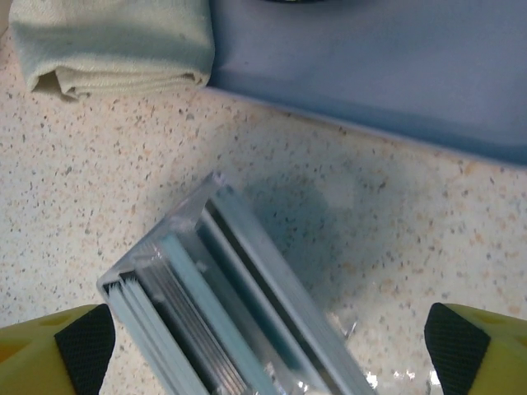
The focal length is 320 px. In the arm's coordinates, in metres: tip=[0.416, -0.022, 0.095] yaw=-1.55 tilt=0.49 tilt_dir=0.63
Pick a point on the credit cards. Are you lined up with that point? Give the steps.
Credit cards: at (185, 325)
Going straight down, the gripper lands at: (282, 301)
Offset right in the image ~ -0.048 m
Offset up in the image ~ -0.022 m
Image right, in the arm's axes = (cos(yaw), sin(yaw)) = (cos(-1.55), sin(-1.55)) = (0.021, -1.000)
Image up, in the arm's axes = (-sin(yaw), cos(yaw)) = (1.000, 0.021)
Move = offset right * image right + offset up * image up = -0.048 * (0.021, -1.000) + (-0.022) * (1.000, 0.021) = (-0.023, 0.048) m
Target = tip + move = (0.416, -0.022) + (-0.023, 0.048) = (0.393, 0.026) m
Distance to move = sqrt((-0.023)**2 + 0.048**2) = 0.053 m
Lined up (within 0.02 m)? 0.053 >= 0.02, so no
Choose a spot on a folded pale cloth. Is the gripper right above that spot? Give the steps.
Folded pale cloth: at (108, 42)
Going straight down, the gripper lands at: (282, 301)
Offset right in the image ~ -0.097 m
Offset up in the image ~ 0.111 m
Image right, in the arm's axes = (cos(yaw), sin(yaw)) = (cos(-1.55), sin(-1.55)) = (0.021, -1.000)
Image up, in the arm's axes = (-sin(yaw), cos(yaw)) = (1.000, 0.021)
Move = offset right * image right + offset up * image up = -0.097 * (0.021, -1.000) + 0.111 * (1.000, 0.021) = (0.109, 0.099) m
Target = tip + move = (0.416, -0.022) + (0.109, 0.099) = (0.525, 0.077) m
Distance to move = sqrt(0.109**2 + 0.099**2) = 0.147 m
Lined up (within 0.02 m)? 0.147 >= 0.02, so no
